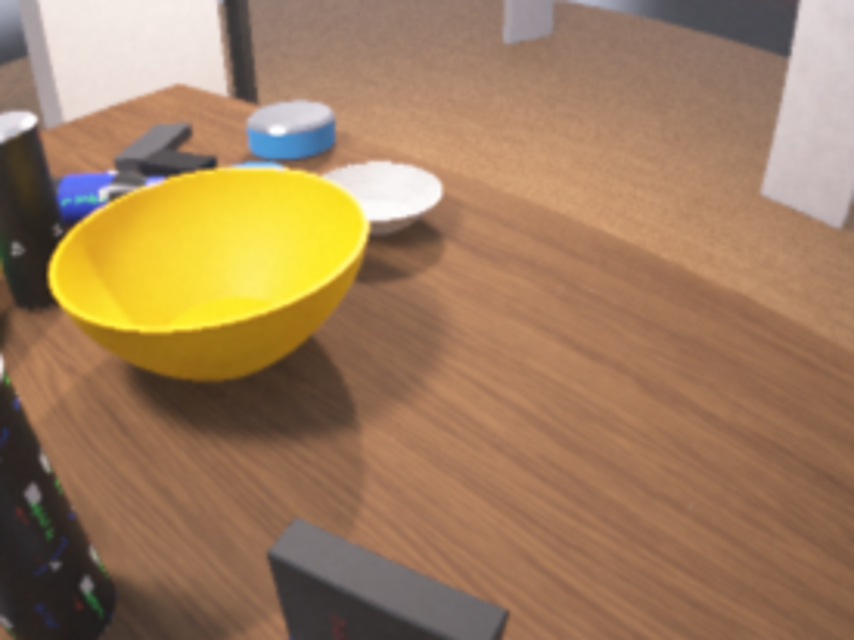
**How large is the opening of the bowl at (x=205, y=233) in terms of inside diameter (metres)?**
0.174

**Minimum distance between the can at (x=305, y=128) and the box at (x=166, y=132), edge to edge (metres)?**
0.080

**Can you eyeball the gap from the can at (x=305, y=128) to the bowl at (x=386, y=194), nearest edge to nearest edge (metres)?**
0.093

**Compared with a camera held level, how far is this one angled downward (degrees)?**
36

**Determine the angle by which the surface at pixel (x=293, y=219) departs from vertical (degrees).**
30

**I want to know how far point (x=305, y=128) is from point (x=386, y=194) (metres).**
0.124

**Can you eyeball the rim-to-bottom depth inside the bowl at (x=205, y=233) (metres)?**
0.070

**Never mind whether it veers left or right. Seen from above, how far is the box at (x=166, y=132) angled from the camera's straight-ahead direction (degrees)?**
7

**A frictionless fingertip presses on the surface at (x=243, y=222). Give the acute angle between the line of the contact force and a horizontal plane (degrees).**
33

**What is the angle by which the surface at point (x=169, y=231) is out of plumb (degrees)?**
31

